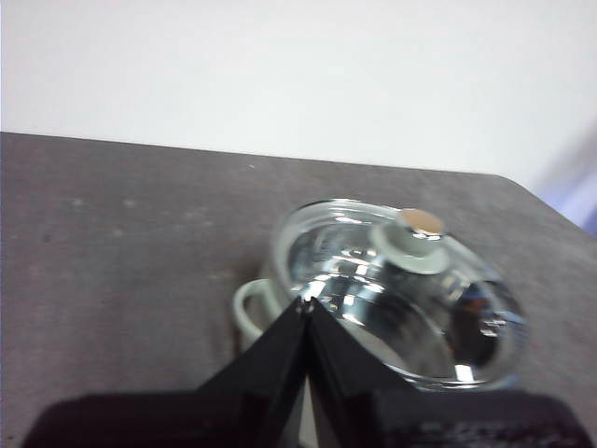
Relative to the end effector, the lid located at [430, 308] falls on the right.
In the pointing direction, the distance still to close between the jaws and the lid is two hundred ninety-four millimetres.
